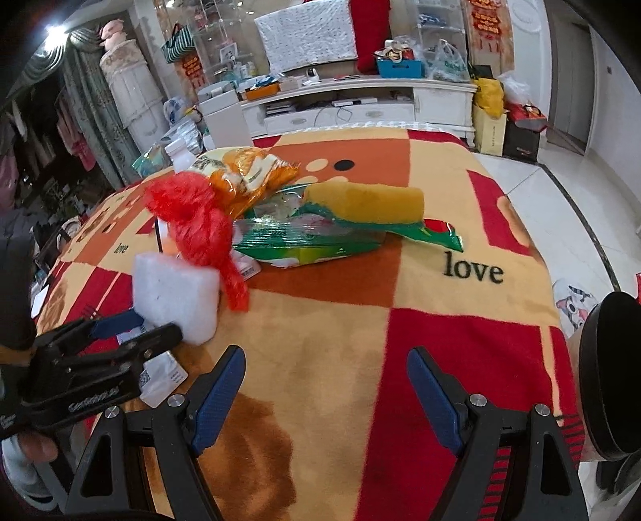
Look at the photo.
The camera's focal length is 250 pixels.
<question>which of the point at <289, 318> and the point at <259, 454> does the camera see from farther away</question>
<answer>the point at <289, 318></answer>
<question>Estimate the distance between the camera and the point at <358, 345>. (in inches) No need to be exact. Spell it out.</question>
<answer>six inches</answer>
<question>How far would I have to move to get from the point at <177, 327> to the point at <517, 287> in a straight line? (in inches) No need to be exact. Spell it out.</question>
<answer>eleven inches</answer>
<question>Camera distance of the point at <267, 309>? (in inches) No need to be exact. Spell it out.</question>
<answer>eight inches</answer>
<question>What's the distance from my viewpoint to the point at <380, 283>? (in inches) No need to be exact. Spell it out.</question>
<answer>seven inches</answer>
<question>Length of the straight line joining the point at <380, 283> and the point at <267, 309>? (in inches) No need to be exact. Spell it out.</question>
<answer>four inches</answer>
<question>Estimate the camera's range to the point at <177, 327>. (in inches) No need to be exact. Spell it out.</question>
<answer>six inches</answer>
